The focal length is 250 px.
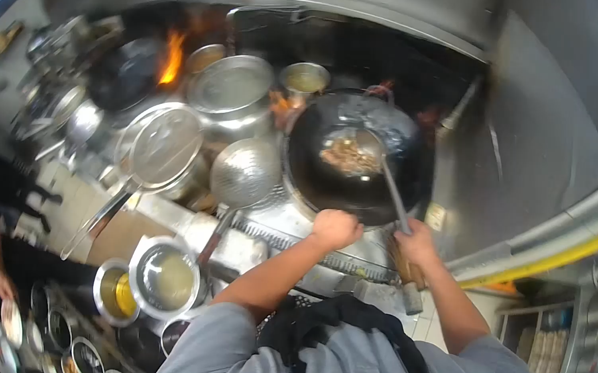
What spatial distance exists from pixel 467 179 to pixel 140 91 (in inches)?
49.62

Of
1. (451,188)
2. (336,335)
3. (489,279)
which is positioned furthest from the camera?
(451,188)

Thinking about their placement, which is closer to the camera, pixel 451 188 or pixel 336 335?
pixel 336 335

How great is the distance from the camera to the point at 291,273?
425 millimetres

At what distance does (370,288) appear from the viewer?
603 mm

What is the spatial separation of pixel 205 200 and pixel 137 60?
0.751 m

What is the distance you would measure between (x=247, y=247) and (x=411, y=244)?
1.254ft

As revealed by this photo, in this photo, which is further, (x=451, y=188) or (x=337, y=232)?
(x=451, y=188)

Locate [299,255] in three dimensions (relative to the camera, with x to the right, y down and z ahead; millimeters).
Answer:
(0, 128, 443)

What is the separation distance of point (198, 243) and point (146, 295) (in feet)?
1.102

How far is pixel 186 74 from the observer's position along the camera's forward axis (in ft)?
2.918

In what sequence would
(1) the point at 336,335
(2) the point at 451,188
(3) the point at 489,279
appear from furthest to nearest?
(2) the point at 451,188
(3) the point at 489,279
(1) the point at 336,335

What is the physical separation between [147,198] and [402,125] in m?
0.866

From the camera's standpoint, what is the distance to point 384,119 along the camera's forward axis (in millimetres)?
764

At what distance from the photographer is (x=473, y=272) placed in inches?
19.21

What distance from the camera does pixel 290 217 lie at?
2.503 feet

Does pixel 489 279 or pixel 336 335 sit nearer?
pixel 336 335

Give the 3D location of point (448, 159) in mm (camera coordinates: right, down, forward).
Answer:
(523, -94, 743)

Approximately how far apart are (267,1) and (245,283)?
84.2cm

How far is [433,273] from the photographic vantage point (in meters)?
0.387

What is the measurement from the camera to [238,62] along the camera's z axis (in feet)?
2.671

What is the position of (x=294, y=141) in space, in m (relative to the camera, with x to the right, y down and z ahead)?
(-0.013, -0.128, 0.700)

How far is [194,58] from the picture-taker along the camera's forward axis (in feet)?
2.923
